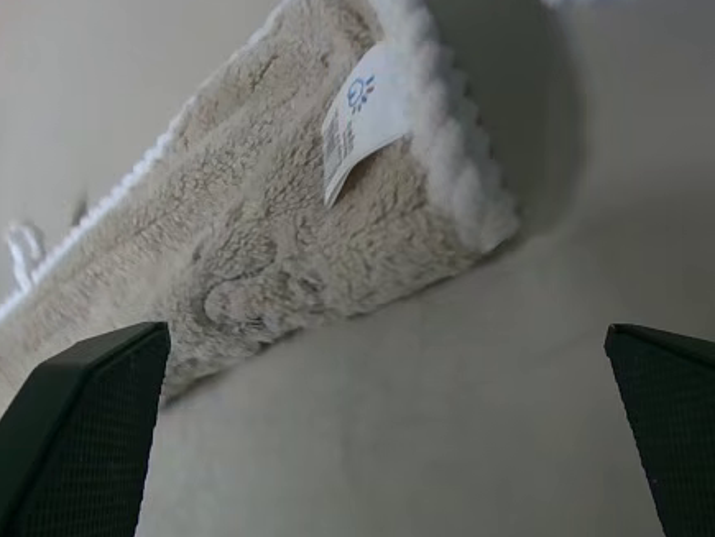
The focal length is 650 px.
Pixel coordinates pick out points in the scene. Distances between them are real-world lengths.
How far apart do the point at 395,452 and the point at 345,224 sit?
0.164 ft

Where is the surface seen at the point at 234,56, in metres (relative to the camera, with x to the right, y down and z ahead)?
(-0.039, -0.066, 0.201)

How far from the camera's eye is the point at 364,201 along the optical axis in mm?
135

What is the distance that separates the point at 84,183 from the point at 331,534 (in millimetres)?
196

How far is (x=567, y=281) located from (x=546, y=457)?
0.03 metres

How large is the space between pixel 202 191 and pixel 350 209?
0.07 meters

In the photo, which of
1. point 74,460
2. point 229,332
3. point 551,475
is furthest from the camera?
point 229,332

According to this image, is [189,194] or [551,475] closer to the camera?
[551,475]

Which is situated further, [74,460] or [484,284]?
[484,284]

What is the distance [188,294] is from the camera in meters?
0.17

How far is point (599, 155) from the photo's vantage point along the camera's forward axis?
123mm

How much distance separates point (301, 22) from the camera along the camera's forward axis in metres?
0.17

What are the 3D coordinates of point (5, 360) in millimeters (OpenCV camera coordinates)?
(-146, 38, 259)

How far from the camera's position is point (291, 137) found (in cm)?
16.3

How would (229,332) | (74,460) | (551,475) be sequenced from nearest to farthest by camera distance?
(74,460), (551,475), (229,332)

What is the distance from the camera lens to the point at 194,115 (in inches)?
8.07

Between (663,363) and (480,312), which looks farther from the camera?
(480,312)

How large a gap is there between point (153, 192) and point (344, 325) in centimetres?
9.1

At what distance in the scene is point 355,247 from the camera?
0.451ft

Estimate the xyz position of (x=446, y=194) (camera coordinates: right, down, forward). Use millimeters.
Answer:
(17, -14, 124)

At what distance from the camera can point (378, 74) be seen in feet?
0.46

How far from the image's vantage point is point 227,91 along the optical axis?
19.4cm

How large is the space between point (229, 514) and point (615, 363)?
0.372 feet
